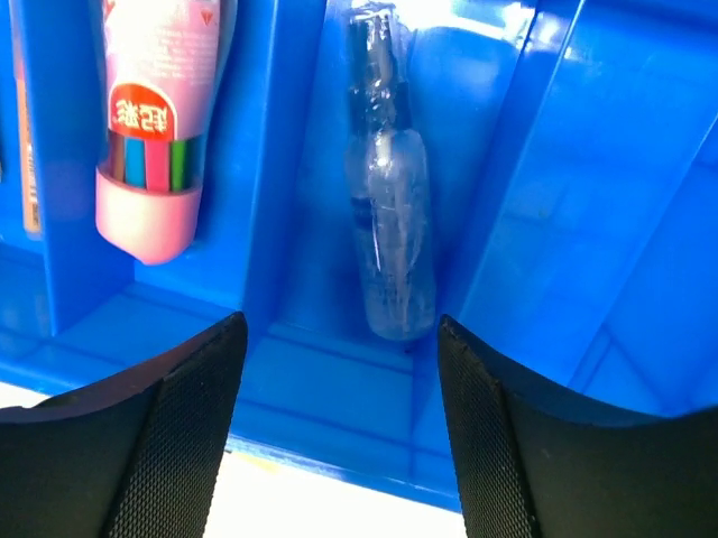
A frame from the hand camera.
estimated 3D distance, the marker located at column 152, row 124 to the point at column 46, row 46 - 1.5 in
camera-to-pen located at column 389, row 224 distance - 7.0 in
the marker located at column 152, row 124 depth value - 6.4 in
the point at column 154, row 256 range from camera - 7.5 in
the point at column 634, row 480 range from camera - 1.9 in
